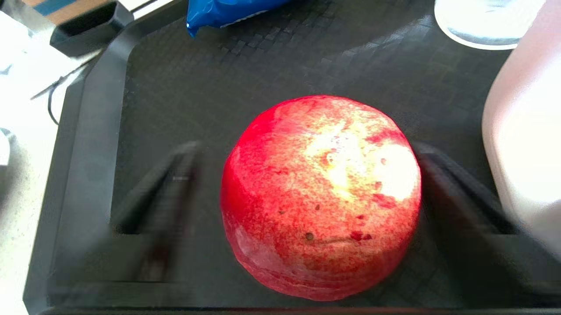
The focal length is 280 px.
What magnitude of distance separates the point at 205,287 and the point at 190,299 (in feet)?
0.04

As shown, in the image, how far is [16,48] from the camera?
13.57 inches

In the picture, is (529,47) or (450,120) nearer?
(529,47)

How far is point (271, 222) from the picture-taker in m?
0.09

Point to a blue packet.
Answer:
[228,10]

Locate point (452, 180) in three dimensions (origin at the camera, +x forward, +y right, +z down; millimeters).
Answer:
(97, 59, 8)

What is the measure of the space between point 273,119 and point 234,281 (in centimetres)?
11.2

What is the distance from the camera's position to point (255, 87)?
20.1 cm

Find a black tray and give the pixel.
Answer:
(175, 65)

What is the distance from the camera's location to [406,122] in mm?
158

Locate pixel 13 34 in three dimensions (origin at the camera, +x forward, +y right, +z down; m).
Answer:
(0.344, -0.325, -0.149)

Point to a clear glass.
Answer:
(486, 26)

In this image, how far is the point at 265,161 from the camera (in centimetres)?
9.0

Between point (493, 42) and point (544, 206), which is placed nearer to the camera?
point (544, 206)

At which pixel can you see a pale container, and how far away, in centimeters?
[526,144], 10.8 centimeters

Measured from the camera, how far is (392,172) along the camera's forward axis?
87mm

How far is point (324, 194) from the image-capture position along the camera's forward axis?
8.3cm

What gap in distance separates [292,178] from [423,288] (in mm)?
95

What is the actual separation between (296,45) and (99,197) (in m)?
0.19

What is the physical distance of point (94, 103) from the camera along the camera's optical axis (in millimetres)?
236
